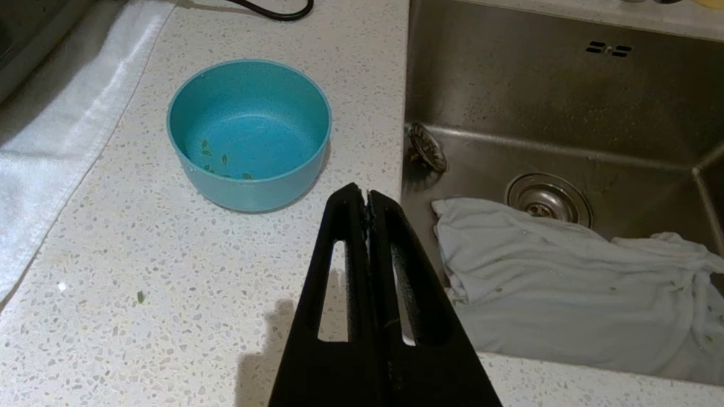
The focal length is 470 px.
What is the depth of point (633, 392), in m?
0.300
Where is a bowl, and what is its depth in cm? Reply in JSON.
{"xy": [249, 111], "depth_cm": 36.8}
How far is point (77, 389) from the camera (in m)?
0.266
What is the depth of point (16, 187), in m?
0.331
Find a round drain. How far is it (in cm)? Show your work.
Location: (544, 195)
Edge pixels: (507, 188), (589, 205)
Apparent size = sqrt((589 - 507)^2 + (205 - 188)^2) = 84 px
Physical size ≈ 11.5 cm
Distance = focal length * physical size / apparent size = 470 * 11.5 / 84 = 64.3 cm
